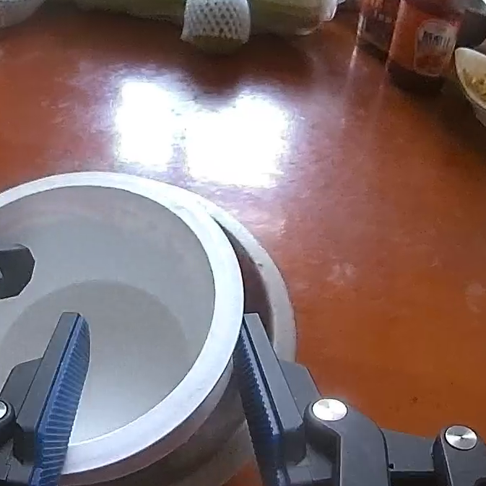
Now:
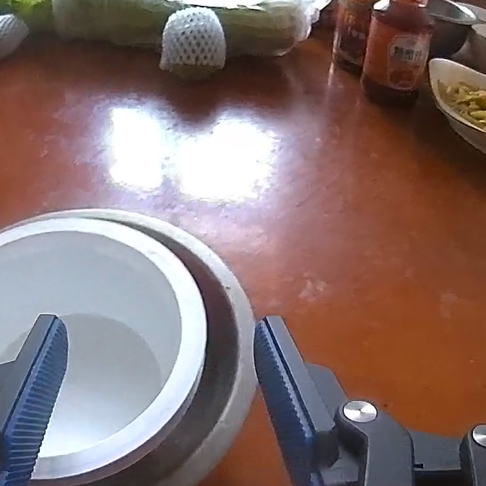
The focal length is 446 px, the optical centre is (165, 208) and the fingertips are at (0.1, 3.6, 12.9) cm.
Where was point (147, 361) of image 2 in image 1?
[173, 340]
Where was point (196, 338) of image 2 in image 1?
[230, 315]
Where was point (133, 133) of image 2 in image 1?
[152, 104]
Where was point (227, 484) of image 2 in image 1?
[248, 478]
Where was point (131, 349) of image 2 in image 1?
[151, 330]
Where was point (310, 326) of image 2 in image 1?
[337, 311]
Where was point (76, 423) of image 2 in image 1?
[92, 411]
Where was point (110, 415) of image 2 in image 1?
[128, 401]
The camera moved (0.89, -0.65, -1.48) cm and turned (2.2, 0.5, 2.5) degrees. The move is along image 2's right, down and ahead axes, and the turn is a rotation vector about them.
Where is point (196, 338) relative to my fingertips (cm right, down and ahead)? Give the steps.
Same point in image 1: (230, 315)
Lens distortion: small
With the camera's turn undone = (230, 315) rotated by (-2.2, -0.5, -2.5) degrees = (232, 330)
Disparity in x = 232 - 196 = 36 px
Pixels from centre = 232 - 165 = 67 px
Depth = (focal length * move right - pixels from centre * move ahead) / disparity = (446 * 0.89 - 67 * (-1.48)) / 36 = (396.94 - (-99.16)) / 36 = 496.1 / 36 = 13.8 cm
Right of the camera = (x - centre x) * depth / focal length = (196 - 165) * 13.8 / 446 = 1.0 cm
Down from the camera = (y - centre y) * depth / focal length = (338 - 208) * 13.8 / 446 = 4.0 cm
From the fingertips = (right, down, depth) - fingertips = (1.0, 4.0, 13.8) - (0.1, 3.6, 12.9) = (0.9, 0.4, 0.9) cm
Between the fingers? maybe
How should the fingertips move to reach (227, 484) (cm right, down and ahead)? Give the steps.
Same point in image 1: (248, 478)
Lens distortion: too large to triangulate
Depth by eye ≈ 15.5 cm
Right of the camera ≈ 2.5 cm
Down from the camera ≈ 11.2 cm
From the fingertips = (right, down, depth) - fingertips = (2.5, 11.2, 15.5) - (0.1, 3.6, 12.9) = (2.4, 7.6, 2.6) cm
Between the fingers? no
